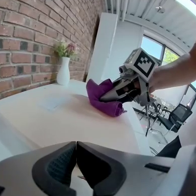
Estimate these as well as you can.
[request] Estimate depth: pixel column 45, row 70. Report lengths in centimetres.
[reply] roughly 42.0 cm
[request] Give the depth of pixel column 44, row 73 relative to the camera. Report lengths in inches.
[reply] roughly 16.7 in
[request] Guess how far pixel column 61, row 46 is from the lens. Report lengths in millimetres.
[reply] roughly 433 mm
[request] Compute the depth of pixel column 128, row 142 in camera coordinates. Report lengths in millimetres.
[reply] roughly 227 mm
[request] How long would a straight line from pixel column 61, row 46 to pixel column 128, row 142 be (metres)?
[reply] roughly 0.634 m
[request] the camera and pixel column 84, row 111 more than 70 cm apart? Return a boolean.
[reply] false
